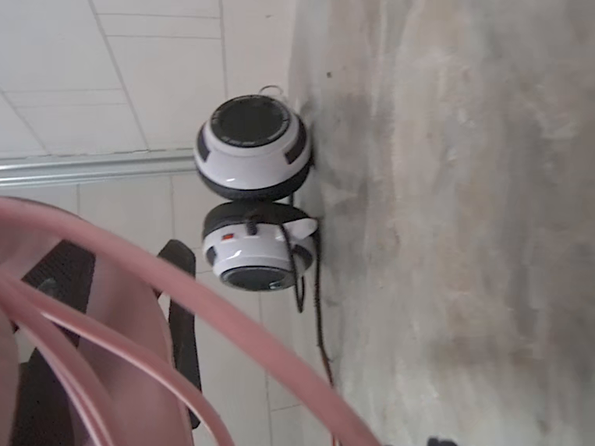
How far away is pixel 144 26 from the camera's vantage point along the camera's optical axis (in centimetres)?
60.7

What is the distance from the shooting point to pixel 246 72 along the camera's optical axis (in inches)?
27.99

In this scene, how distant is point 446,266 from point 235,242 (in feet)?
0.951

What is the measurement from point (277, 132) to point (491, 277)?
32.0cm

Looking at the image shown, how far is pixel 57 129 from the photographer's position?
2.691 feet

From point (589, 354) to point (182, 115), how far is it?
2.482 ft

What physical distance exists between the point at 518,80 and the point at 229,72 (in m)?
0.617

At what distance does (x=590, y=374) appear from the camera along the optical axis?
109mm

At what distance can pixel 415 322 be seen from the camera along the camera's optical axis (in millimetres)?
234

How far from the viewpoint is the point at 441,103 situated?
0.178 meters

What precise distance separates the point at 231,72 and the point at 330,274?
35.8 centimetres

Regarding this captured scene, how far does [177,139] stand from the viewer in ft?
2.898

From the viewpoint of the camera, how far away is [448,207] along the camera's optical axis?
0.182 meters

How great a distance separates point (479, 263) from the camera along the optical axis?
16.1 cm

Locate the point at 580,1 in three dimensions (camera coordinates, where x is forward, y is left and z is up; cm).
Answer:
(9.8, -6.0, 4.4)

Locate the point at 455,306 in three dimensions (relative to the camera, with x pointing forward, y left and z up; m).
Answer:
(0.185, -0.058, -0.029)

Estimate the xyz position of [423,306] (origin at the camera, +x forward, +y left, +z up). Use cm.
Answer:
(21.9, -5.4, -3.3)

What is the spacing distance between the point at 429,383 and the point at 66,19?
53.8 centimetres
